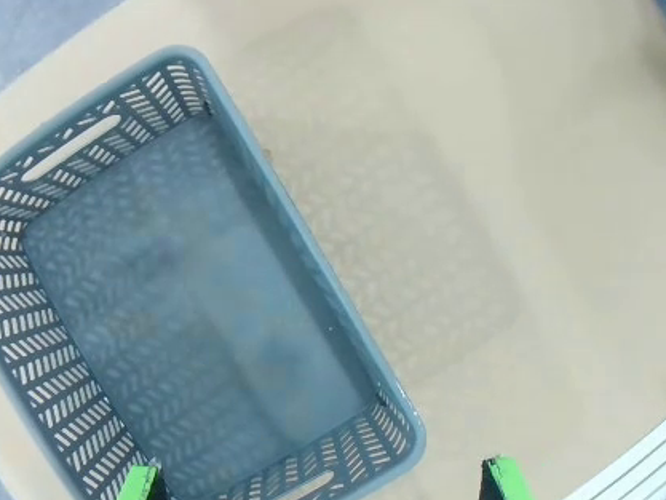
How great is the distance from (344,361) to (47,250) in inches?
10.51

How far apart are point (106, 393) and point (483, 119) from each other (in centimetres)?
39.5

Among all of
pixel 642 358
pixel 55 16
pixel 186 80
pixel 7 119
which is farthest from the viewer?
pixel 55 16

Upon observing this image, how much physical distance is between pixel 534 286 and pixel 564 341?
0.058 m

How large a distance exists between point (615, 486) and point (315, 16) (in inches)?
25.37

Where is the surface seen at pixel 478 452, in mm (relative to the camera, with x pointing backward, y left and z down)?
(-475, -129, 176)

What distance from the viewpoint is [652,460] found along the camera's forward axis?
0.637 meters

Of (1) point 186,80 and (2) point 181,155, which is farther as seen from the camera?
(2) point 181,155

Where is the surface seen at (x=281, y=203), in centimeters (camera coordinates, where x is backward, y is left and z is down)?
(-34.1, 3.0, -2.8)

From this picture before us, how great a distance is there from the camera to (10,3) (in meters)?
1.289

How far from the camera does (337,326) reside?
460mm

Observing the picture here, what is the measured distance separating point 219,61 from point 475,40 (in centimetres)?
22.0

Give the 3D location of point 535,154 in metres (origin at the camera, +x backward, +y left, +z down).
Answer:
(-0.477, -0.176, -0.085)

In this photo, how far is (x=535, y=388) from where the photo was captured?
1.568ft

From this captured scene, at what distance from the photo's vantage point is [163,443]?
0.453m

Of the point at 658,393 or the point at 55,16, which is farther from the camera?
the point at 55,16

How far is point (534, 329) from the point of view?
477mm

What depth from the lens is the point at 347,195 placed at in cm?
46.7

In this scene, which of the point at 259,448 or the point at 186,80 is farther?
the point at 259,448

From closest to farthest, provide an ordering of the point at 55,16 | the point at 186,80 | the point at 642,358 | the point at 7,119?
the point at 186,80 < the point at 7,119 < the point at 642,358 < the point at 55,16

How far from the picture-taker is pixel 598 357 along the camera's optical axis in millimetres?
482

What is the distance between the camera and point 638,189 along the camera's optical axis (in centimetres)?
48.4

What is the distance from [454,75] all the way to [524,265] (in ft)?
0.566
